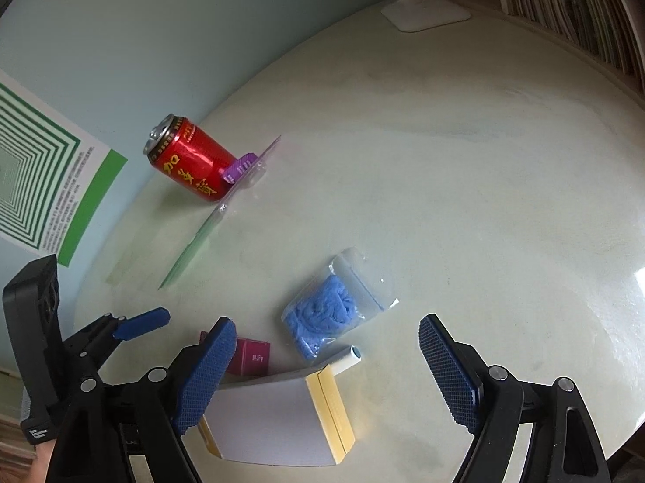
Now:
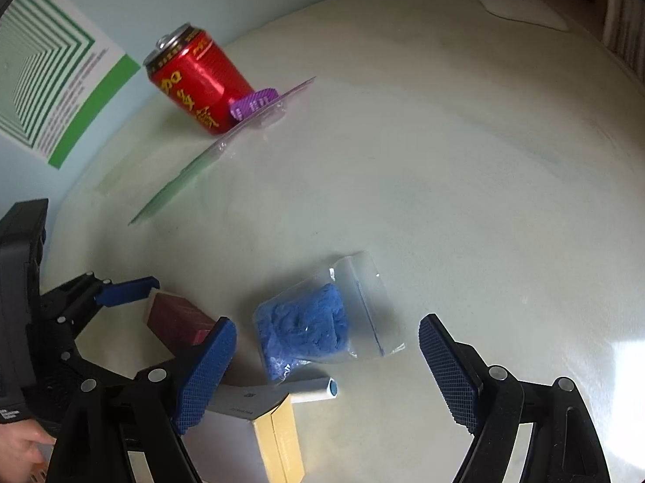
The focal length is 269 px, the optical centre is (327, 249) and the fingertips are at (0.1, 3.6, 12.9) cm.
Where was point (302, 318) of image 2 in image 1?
[318, 302]
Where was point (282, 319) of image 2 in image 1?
[303, 310]
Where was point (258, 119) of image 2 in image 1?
[246, 179]
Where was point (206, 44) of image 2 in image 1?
[191, 128]
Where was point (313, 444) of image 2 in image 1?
[355, 408]
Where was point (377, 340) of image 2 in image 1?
[376, 302]
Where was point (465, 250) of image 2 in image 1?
[423, 219]
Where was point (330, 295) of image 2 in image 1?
[333, 282]
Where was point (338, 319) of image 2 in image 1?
[344, 297]
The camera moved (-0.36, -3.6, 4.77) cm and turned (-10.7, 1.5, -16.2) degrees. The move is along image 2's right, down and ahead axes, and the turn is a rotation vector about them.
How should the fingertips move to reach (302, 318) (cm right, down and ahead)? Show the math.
Same point in image 1: (318, 302)
Lens distortion: small
Corrected for the turn = (318, 302) rotated by (10.7, -1.5, 16.2) degrees = (304, 246)
Shift in y = 246 - 318 = -72 px
Pixels from centre = 246 - 249 = -3 px
Depth = (focal length * move down - pixels from centre * move ahead) / shift = (269 * (-3.6) - (-3) * 4.77) / (-72) = (-968.4 - (-14.31)) / (-72) = -954.09 / (-72) = 13.3 cm
Right of the camera = (x - centre x) * depth / focal length = (302 - 327) * 13.3 / 269 = -1.2 cm
Down from the camera = (y - centre y) * depth / focal length = (318 - 249) * 13.3 / 269 = 3.4 cm
From the fingertips = (right, down, depth) - fingertips = (-1.2, 3.4, 13.3) - (0.1, 3.6, 12.9) = (-1.3, -0.2, 0.4) cm
Between the fingers? yes
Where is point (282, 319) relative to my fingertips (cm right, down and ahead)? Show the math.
Same point in image 1: (303, 310)
Lens distortion: small
Corrected for the turn = (303, 310) rotated by (10.7, -1.5, 16.2) degrees = (288, 250)
Shift in y = 250 - 319 = -69 px
Pixels from centre = 250 - 249 = 1 px
Depth = (focal length * move down - pixels from centre * move ahead) / shift = (269 * (-3.6) - 1 * 4.77) / (-69) = (-968.4 - 4.77) / (-69) = -973.17 / (-69) = 14.1 cm
Right of the camera = (x - centre x) * depth / focal length = (282 - 327) * 14.1 / 269 = -2.4 cm
Down from the camera = (y - centre y) * depth / focal length = (319 - 249) * 14.1 / 269 = 3.7 cm
From the fingertips = (right, down, depth) - fingertips = (-2.4, 3.7, 14.1) - (0.1, 3.6, 12.9) = (-2.5, 0.1, 1.2) cm
Between the fingers? maybe
